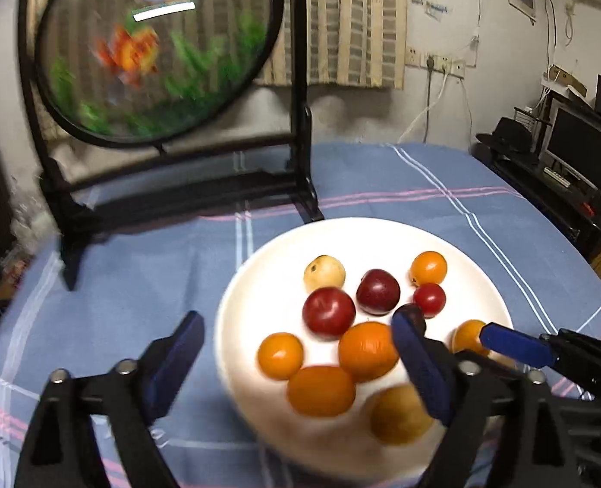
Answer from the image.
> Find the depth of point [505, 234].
Approximately 11.7 inches.
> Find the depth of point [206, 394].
Approximately 6.7 inches.
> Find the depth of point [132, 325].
Approximately 8.3 inches.
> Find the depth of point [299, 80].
Approximately 10.2 inches.
